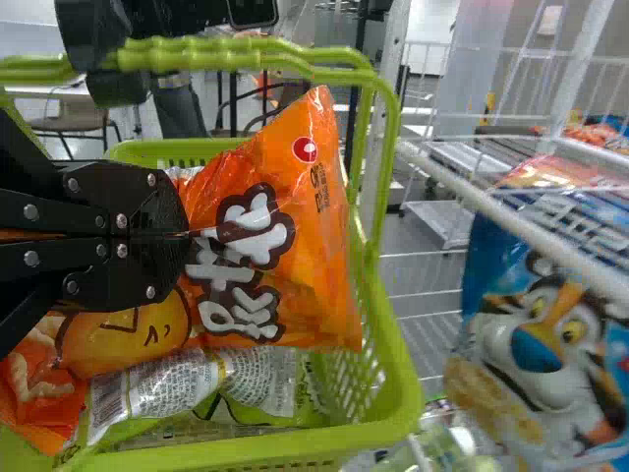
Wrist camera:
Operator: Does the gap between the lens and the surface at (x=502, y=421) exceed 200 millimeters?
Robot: yes
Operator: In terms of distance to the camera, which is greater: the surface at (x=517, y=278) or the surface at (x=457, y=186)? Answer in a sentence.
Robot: The surface at (x=517, y=278) sits farther back.
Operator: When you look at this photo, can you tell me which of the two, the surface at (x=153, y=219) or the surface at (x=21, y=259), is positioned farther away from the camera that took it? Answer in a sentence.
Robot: The surface at (x=153, y=219) is more distant.
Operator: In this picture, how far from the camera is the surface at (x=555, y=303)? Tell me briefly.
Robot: Looks like 372 millimeters.
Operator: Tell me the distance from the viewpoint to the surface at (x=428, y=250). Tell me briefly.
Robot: 2168 millimeters.
